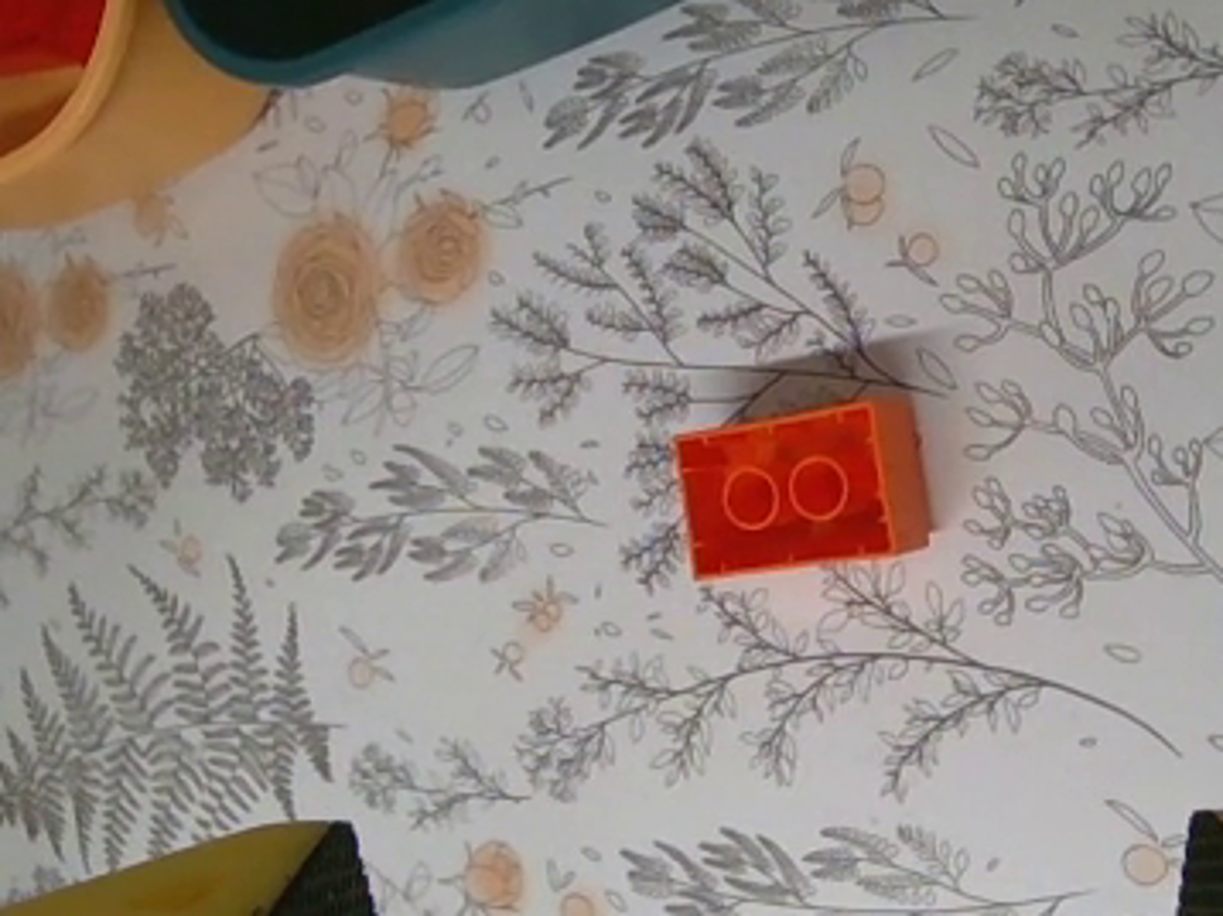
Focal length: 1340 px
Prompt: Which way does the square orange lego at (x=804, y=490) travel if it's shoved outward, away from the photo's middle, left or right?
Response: right

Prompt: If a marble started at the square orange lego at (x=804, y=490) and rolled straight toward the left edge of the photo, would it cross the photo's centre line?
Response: yes

